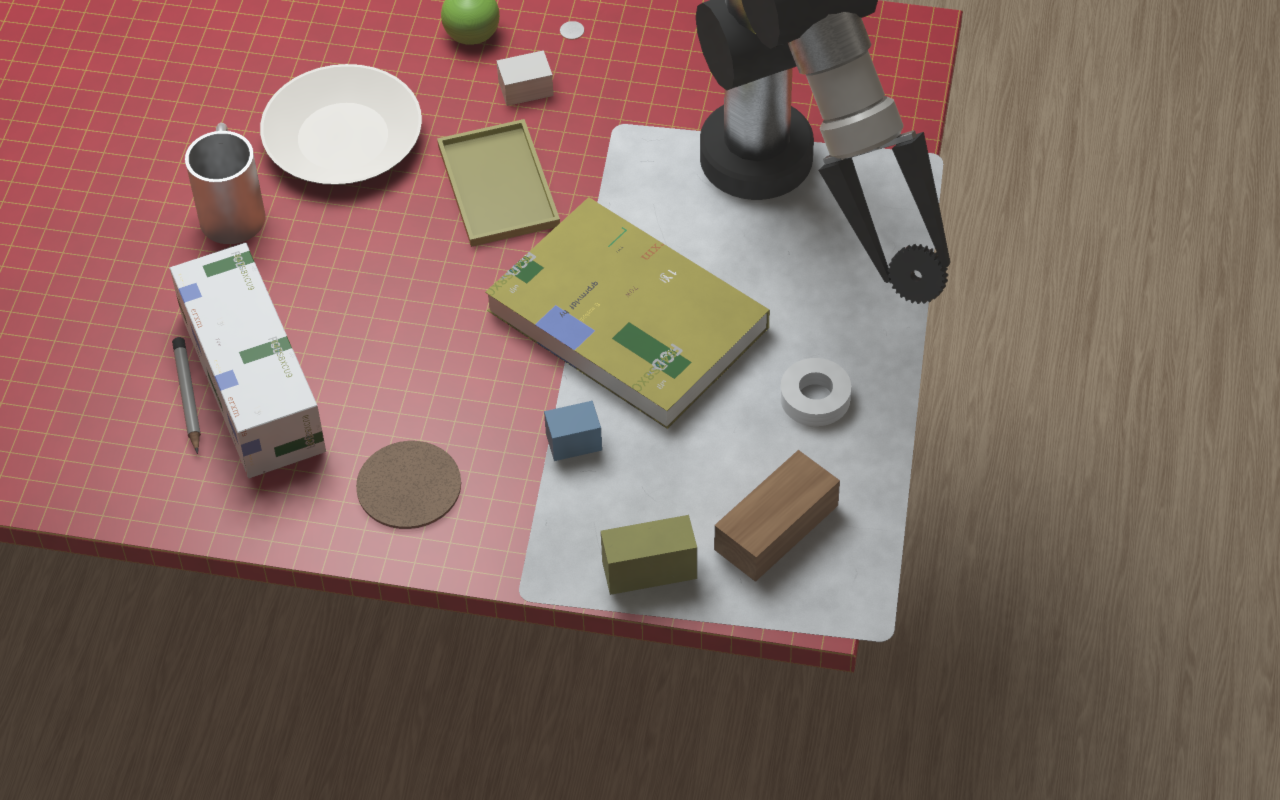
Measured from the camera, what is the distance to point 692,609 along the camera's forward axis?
241.6 cm

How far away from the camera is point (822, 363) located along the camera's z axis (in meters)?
2.553

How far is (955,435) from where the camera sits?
3.449m

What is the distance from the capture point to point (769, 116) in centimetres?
263.5

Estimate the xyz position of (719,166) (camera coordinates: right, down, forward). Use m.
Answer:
(0.078, -0.230, 2.683)

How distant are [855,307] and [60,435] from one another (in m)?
0.762

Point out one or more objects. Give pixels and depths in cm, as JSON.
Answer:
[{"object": "tray", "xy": [498, 182], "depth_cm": 271.7}, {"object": "block", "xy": [525, 78], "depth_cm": 276.3}]

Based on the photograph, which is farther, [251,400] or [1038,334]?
[1038,334]

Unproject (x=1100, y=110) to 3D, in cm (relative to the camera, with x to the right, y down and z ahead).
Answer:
(63.8, -40.1, 377.6)

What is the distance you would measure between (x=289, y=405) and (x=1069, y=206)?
1525 millimetres

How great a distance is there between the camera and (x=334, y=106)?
9.126ft

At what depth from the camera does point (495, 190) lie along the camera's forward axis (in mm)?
2711

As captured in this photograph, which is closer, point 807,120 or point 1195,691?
point 807,120

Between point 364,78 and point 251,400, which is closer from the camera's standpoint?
point 251,400

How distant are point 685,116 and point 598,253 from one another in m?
0.223

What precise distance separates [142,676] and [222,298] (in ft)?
2.812

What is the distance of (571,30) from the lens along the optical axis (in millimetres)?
2842

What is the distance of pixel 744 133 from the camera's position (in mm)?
2656
